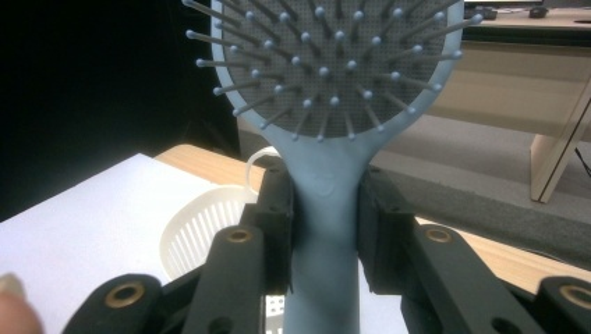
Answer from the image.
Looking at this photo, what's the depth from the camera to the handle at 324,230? 91 mm
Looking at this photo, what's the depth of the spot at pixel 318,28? 78 mm
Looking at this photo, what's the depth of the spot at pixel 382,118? 84 mm
